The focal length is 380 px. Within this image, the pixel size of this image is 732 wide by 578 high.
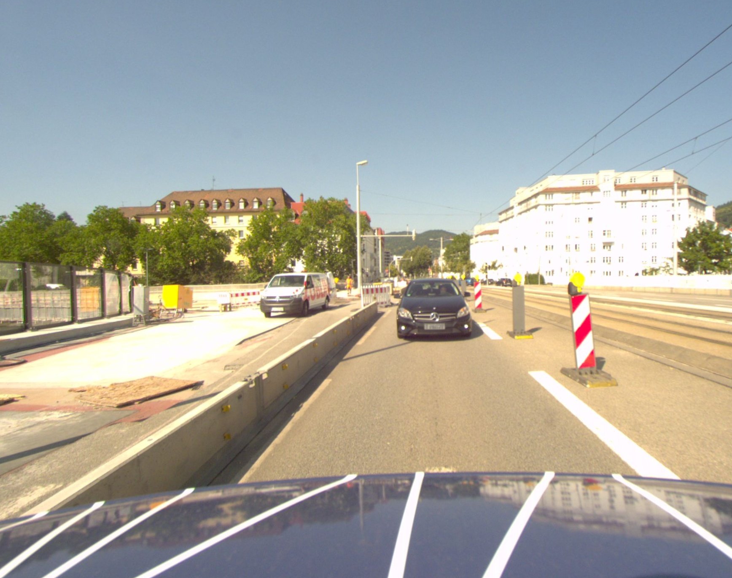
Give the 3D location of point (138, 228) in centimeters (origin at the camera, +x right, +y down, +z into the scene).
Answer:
(-4441, -1218, 8424)

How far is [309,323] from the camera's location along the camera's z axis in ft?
48.3

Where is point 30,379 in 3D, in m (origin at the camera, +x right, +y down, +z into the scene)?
(-5.92, 1.62, 7.92)

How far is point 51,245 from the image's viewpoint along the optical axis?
270ft

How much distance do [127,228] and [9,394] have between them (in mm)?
86024

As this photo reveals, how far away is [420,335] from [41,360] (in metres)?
8.26

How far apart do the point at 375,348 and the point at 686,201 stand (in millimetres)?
89455

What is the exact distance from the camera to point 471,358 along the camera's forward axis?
7.26 meters

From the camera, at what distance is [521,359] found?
272 inches

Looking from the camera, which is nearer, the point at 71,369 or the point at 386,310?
the point at 71,369

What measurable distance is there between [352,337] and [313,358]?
368 centimetres

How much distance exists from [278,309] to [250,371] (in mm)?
9398

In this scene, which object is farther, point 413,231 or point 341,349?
point 413,231

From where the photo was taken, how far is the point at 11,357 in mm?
9888

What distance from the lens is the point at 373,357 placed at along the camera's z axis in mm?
7858

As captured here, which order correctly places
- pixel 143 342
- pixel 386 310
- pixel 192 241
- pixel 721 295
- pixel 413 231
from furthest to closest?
1. pixel 192 241
2. pixel 413 231
3. pixel 721 295
4. pixel 386 310
5. pixel 143 342

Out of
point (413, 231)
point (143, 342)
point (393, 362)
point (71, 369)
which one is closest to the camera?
point (393, 362)

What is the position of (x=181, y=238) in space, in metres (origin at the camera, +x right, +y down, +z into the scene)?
(-31.59, -9.04, 73.05)

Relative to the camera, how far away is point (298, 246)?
226 feet

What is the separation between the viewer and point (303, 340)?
10.8 m

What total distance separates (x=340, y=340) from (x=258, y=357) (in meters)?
1.75

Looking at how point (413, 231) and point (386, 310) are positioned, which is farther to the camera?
point (413, 231)

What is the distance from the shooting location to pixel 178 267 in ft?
247
